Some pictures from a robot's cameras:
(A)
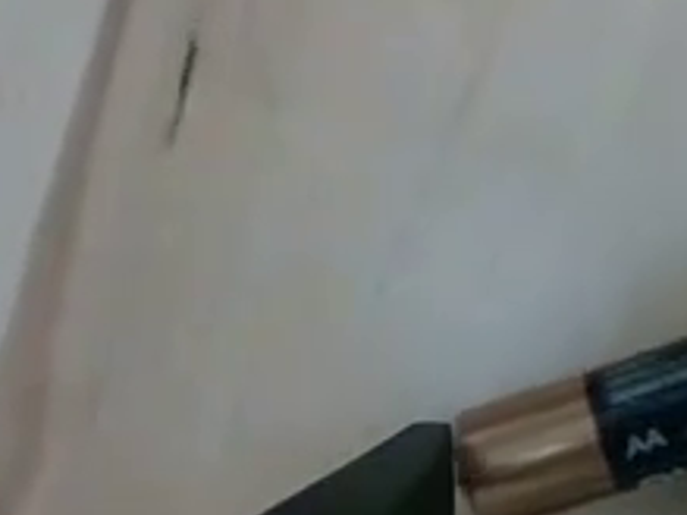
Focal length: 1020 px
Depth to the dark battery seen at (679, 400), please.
10.4cm

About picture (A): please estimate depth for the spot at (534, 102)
12.8cm

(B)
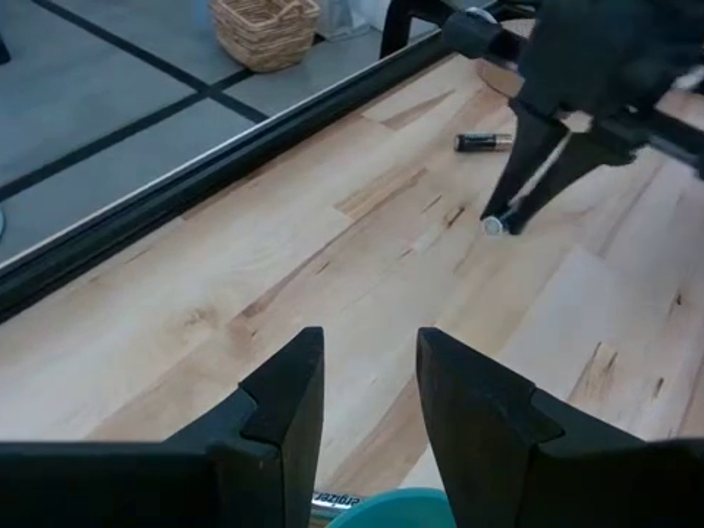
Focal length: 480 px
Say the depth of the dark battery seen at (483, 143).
44.0cm

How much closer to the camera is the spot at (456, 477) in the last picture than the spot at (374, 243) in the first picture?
4.9cm

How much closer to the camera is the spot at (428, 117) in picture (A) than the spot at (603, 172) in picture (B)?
30.4cm

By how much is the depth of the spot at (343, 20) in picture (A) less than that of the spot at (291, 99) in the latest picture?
223.2cm

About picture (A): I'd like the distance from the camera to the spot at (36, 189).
14.6cm

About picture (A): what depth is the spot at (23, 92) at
14.9cm

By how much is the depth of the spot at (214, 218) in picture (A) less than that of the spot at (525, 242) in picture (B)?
22.6cm

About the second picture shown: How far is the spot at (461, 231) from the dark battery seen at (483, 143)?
11.8cm

